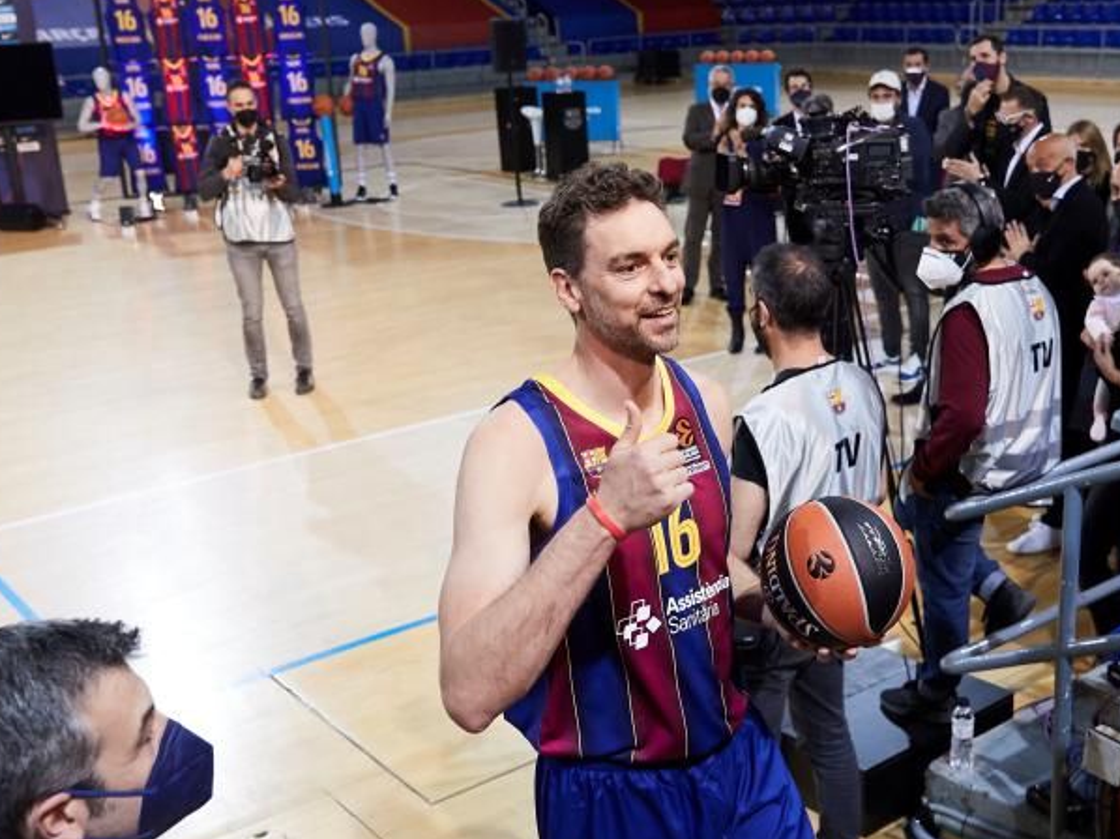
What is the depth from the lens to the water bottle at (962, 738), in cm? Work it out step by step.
Edges: (964, 696), (959, 770)
True span across the view: about 23.0 cm
Apparent span = sqrt((964 - 959)^2 + (770 - 696)^2) = 74 px
Focal length: about 1380 px
Depth = focal length * true span / apparent span = 1380 * 23.0 / 74 = 428.9 cm
